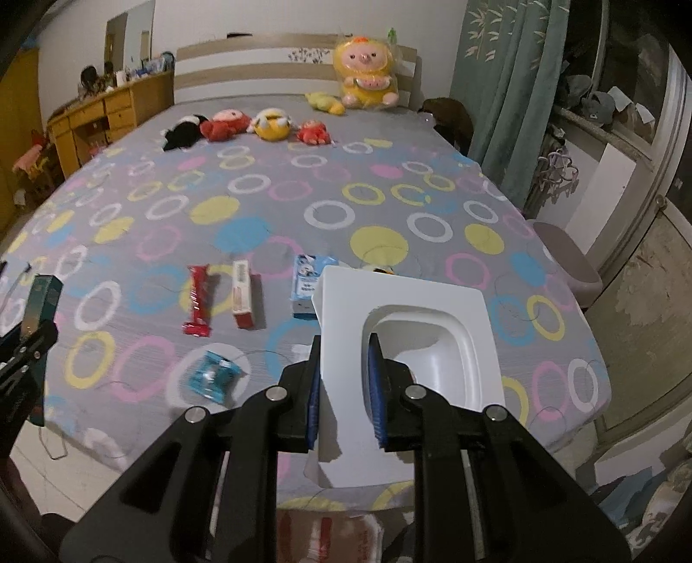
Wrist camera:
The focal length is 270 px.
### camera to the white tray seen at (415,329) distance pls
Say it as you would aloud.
Twelve centimetres

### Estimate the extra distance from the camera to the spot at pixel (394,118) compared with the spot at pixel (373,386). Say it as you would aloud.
One hundred twenty centimetres

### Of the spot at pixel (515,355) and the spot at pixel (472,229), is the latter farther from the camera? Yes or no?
Yes

